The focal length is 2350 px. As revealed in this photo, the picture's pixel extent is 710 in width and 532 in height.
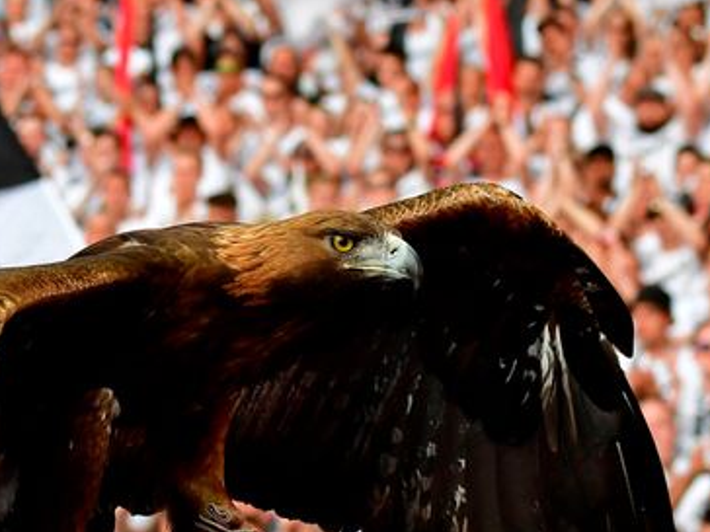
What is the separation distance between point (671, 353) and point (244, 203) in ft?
9.67

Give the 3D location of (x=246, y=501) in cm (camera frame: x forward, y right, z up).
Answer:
(469, -22, -47)

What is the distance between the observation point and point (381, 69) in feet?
40.9

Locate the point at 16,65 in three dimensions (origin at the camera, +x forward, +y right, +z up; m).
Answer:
(12.43, -1.80, 1.07)

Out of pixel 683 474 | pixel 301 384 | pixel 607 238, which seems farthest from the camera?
pixel 607 238

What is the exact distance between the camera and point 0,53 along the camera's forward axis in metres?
13.2

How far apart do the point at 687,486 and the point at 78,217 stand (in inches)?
165

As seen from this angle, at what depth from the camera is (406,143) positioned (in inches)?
428

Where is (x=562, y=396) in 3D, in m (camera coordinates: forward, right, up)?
(4.89, 0.43, -0.27)

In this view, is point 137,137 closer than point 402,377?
No

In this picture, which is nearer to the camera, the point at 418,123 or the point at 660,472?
the point at 660,472

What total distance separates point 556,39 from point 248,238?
7.77 metres

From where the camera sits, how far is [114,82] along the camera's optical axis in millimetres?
12549

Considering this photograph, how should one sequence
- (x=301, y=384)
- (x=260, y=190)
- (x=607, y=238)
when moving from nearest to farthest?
1. (x=301, y=384)
2. (x=607, y=238)
3. (x=260, y=190)

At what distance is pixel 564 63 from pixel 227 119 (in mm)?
1718

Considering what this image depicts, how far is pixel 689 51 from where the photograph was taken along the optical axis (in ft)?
36.0

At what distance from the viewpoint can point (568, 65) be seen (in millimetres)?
11874

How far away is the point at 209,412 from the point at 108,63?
900cm

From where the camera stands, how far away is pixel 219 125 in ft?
38.2

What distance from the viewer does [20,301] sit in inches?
152

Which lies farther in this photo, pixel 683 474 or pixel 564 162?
pixel 564 162

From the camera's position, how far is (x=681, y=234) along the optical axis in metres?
9.70

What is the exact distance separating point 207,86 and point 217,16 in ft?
3.13
